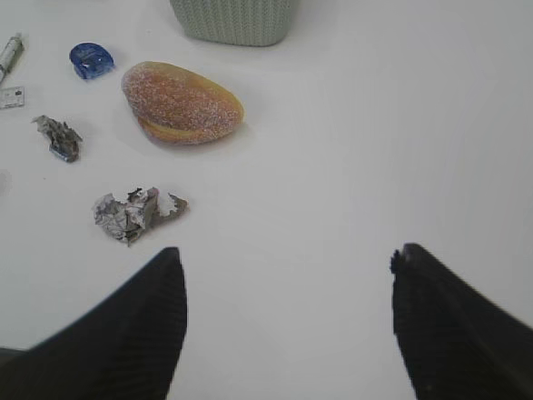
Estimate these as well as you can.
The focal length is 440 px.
<question>Does the wad fall inside the right half of the frame?</question>
<answer>No.</answer>
<question>Which image direction, right or left, takes a centred tool toward the wad?</question>
<answer>Left.</answer>
